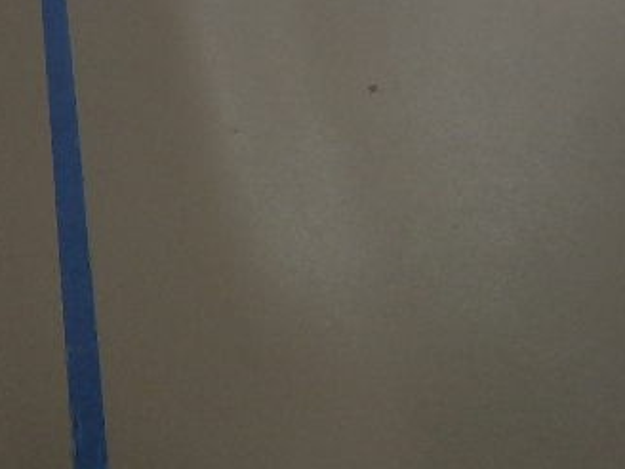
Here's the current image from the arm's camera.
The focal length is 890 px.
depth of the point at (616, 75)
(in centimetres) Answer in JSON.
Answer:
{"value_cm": 37.7}
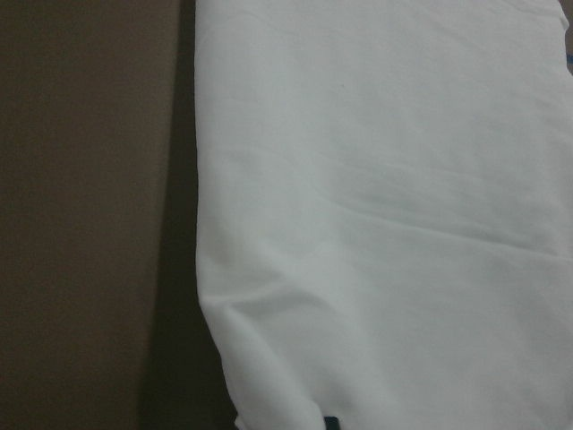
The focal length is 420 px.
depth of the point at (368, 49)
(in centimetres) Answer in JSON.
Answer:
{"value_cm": 26.4}
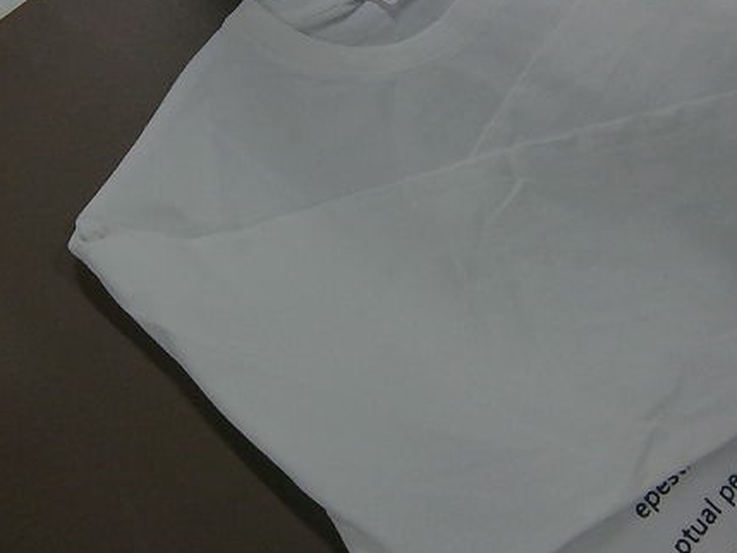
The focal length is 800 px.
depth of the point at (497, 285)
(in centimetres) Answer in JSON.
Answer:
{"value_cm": 41.7}
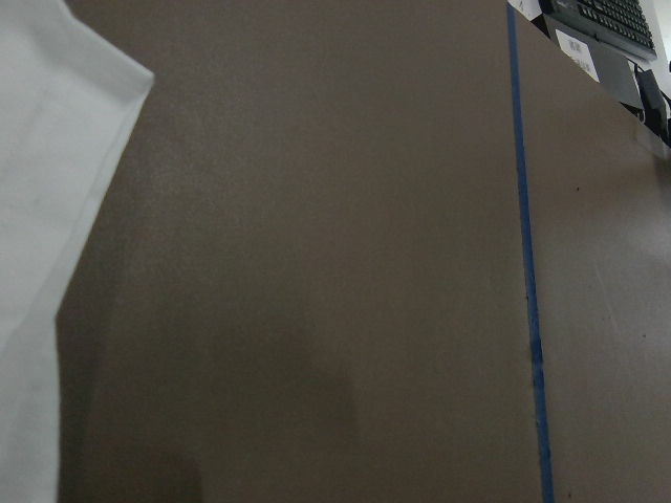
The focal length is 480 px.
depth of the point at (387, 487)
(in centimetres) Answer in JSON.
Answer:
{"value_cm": 19.5}
